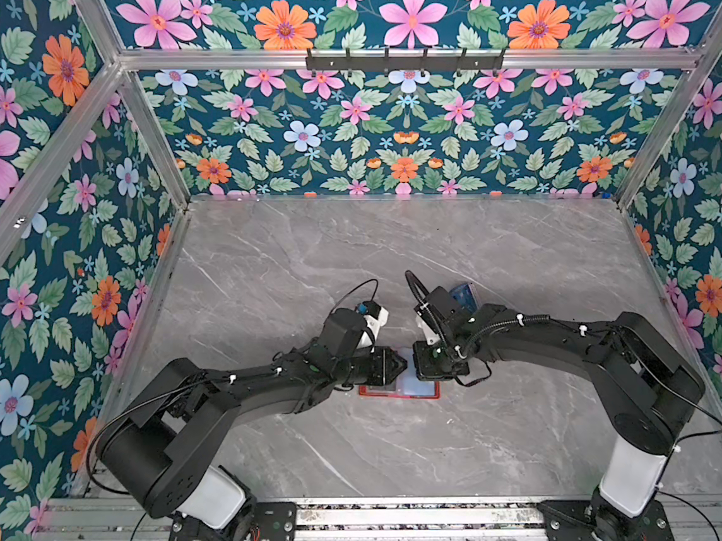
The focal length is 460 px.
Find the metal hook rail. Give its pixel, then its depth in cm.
(463, 63), 93.2 cm
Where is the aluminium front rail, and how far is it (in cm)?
(64, 534), 77.6 cm
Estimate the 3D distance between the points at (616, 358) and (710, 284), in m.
0.643
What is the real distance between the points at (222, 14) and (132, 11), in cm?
16.8
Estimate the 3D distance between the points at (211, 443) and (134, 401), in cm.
9.0
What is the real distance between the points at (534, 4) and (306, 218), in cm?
70.3
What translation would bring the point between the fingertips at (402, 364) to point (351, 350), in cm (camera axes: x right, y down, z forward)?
-8.7, -6.4, -15.2
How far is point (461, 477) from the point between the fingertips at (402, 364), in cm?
21.7
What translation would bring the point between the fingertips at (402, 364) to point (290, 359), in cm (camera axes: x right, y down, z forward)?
-17.3, -6.5, -21.2
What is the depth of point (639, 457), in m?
0.551
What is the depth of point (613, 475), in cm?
62.0
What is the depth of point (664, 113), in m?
1.054
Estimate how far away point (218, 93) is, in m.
1.025
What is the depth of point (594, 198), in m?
1.247
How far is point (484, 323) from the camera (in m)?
0.680
